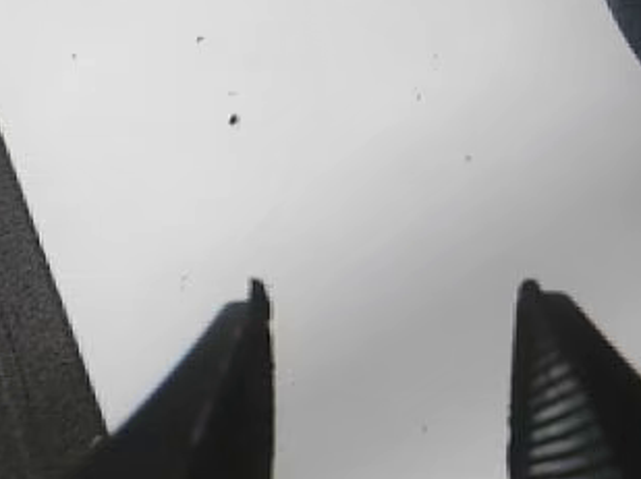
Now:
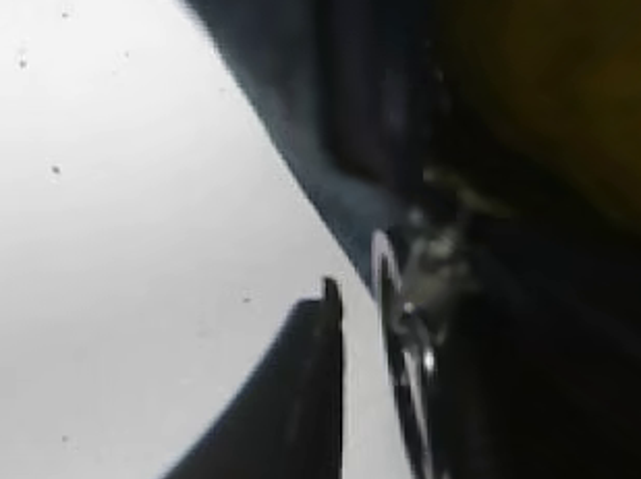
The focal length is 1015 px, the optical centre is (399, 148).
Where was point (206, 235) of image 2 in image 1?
[580, 155]
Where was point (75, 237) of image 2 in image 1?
[488, 182]
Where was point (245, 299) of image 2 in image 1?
[625, 189]
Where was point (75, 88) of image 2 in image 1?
[451, 87]
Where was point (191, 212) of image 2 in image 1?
[563, 143]
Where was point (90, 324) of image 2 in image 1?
[519, 234]
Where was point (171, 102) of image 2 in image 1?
[521, 76]
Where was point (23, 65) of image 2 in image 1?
[409, 84]
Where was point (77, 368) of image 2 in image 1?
[521, 264]
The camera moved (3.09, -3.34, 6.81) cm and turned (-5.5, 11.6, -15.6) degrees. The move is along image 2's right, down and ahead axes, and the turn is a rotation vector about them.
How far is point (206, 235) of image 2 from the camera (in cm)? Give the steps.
In image 1: (580, 155)
Lens distortion: small
With the camera's turn undone = (580, 155) rotated by (5.5, -11.6, 15.6) degrees = (380, 79)
Shift in x = 380 − 206 = 174 px
Pixels from centre = 380 − 399 = -19 px
Depth = (focal length × move right − pixels from centre × move ahead) ÷ shift = (1015 × 3.09 − (-19) × 6.81) ÷ 174 = (3136.35 − (-129.39)) ÷ 174 = 3265.74 ÷ 174 = 18.8 cm
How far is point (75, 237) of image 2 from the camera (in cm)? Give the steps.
In image 1: (488, 182)
Lens distortion: small
With the camera's turn undone = (488, 182) rotated by (5.5, -11.6, 15.6) degrees = (285, 80)
Shift in x = 285 − 75 = 210 px
Pixels from centre = 285 − 399 = -114 px
Depth = (focal length × move right − pixels from centre × move ahead) ÷ shift = (1015 × 3.09 − (-114) × 6.81) ÷ 210 = (3136.35 − (-776.34)) ÷ 210 = 3912.69 ÷ 210 = 18.6 cm
